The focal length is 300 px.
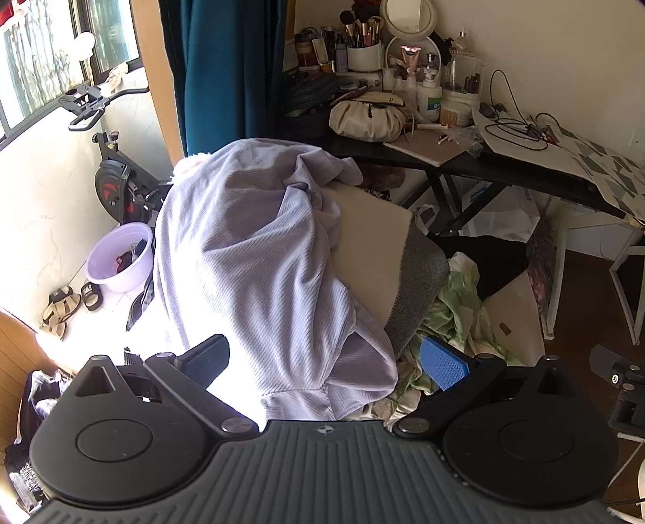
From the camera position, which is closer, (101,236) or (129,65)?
(129,65)

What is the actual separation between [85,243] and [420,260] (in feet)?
6.343

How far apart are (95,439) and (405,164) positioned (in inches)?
30.05

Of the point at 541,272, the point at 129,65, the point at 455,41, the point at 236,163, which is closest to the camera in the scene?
the point at 236,163

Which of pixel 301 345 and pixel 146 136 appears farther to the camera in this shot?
pixel 146 136

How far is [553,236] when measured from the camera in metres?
1.085

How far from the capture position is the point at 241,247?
1.267ft

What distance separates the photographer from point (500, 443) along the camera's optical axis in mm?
46

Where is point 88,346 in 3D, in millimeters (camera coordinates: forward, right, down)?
(1107, -1142, 406)

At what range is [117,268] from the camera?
1422 millimetres

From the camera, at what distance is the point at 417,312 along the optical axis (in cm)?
46.7

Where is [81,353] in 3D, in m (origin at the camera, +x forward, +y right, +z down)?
(1.077, -1.180, 0.443)

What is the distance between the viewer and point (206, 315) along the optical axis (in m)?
0.397

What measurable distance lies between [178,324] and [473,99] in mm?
1072

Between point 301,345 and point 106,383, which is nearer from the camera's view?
point 106,383

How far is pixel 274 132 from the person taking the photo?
30.51 inches

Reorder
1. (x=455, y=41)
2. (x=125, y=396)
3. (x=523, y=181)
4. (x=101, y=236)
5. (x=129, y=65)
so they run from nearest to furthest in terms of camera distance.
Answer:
(x=125, y=396), (x=523, y=181), (x=455, y=41), (x=129, y=65), (x=101, y=236)

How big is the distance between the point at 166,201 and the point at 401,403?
538mm

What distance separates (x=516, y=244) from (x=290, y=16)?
0.976 meters

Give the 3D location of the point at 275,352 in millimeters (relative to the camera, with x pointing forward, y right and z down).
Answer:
(359, -59, 111)

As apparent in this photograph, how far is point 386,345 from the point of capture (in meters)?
0.413

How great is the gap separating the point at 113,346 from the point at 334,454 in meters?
1.488

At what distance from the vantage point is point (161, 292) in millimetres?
487
